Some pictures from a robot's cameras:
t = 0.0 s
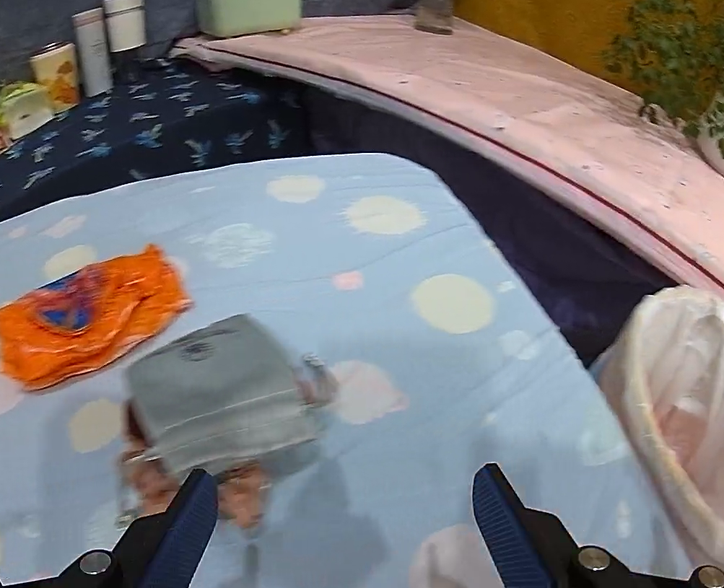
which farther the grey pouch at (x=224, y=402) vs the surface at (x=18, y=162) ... the surface at (x=18, y=162)
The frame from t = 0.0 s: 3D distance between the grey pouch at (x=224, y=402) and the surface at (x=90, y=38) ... 34.4 inches
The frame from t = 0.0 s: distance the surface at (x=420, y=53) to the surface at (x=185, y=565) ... 33.0 inches
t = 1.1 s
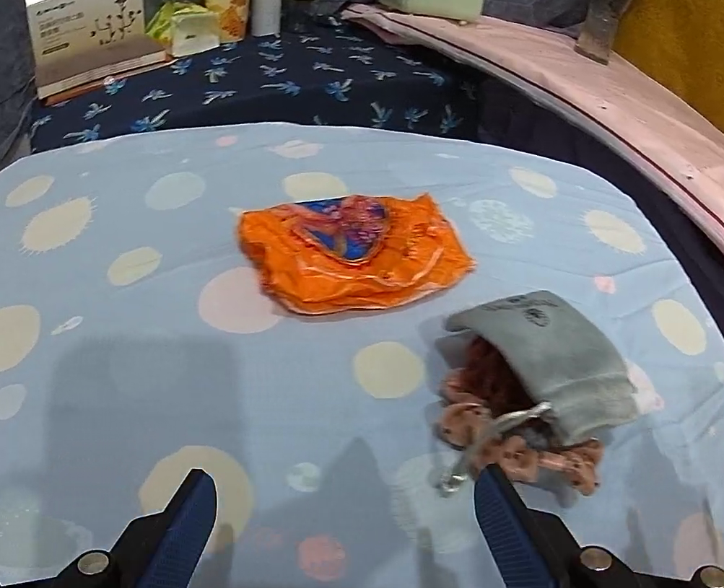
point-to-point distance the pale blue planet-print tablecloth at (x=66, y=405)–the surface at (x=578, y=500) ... 9.8 inches
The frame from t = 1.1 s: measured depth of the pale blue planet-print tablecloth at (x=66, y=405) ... 6.9 inches
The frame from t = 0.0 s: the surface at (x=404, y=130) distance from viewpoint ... 26.9 inches
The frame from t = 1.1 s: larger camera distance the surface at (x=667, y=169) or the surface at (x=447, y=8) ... the surface at (x=447, y=8)
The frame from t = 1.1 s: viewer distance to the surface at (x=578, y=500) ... 6.8 inches
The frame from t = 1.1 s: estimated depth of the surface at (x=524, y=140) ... 29.1 inches
